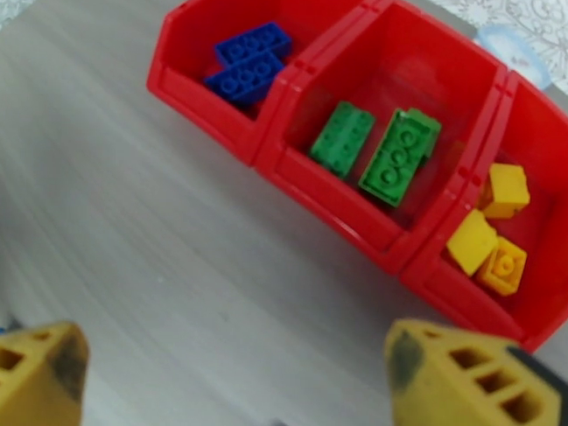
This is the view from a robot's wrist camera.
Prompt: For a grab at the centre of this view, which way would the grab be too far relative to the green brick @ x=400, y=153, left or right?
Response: left

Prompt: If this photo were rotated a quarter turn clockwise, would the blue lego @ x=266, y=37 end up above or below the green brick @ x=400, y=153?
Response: above

